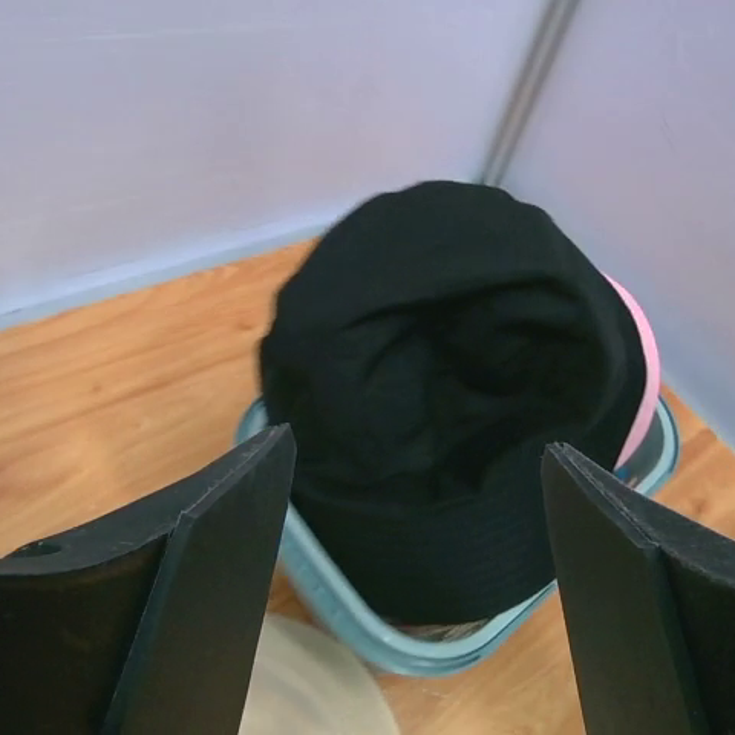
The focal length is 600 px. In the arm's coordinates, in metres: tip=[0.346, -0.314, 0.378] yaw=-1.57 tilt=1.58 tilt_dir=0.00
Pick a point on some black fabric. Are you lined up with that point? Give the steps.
Black fabric: at (446, 340)
Going straight down, the gripper lands at: (315, 685)
Offset right in the image ≈ 0.032 m
Offset up in the image ≈ 0.123 m
Image right, in the arm's axes = (cos(yaw), sin(yaw)) = (cos(-1.57), sin(-1.57)) = (0.001, -1.000)
Image up, in the arm's axes = (-sin(yaw), cos(yaw)) = (1.000, 0.001)
Move = offset right · image right + offset up · image up = 0.032 · (0.001, -1.000) + 0.123 · (1.000, 0.001) = (0.123, -0.032) m
Target = tip + move = (0.346, -0.314) + (0.123, -0.032) = (0.469, -0.346) m
Length of the move = √(0.123² + (-0.032)²) = 0.127 m
Lined up (within 0.02 m)? 0.127 ≥ 0.02, so no
